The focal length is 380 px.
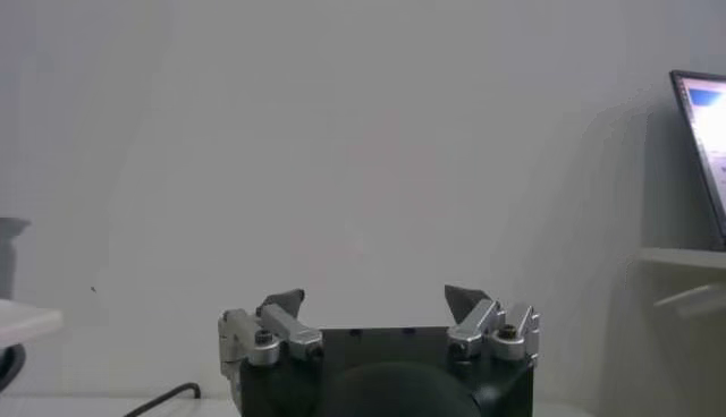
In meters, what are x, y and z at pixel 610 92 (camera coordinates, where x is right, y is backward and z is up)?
(0.357, -0.547, 0.177)

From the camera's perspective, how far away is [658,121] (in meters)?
0.559

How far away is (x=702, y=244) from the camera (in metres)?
0.560

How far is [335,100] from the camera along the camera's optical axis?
489 mm

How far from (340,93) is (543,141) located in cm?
29.2

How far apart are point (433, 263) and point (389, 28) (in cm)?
31.8

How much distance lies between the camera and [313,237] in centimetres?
48.6

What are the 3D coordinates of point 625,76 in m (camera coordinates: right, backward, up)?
(0.382, -0.551, 0.202)

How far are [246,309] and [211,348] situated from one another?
0.065 m

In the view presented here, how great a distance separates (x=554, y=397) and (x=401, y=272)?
0.284 m

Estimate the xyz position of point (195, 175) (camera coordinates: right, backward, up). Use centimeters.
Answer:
(-21.4, -46.7, 4.7)

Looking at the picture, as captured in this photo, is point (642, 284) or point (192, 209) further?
point (642, 284)

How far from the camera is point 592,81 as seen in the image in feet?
1.778

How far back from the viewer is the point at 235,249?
18.64 inches

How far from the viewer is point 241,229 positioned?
474 mm

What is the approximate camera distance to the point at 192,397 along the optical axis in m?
0.458

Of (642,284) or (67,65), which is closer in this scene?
(67,65)

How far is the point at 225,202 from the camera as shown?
47.2cm

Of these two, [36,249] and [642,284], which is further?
[642,284]

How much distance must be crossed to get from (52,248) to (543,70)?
26.67 inches

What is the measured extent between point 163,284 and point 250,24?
1.130ft
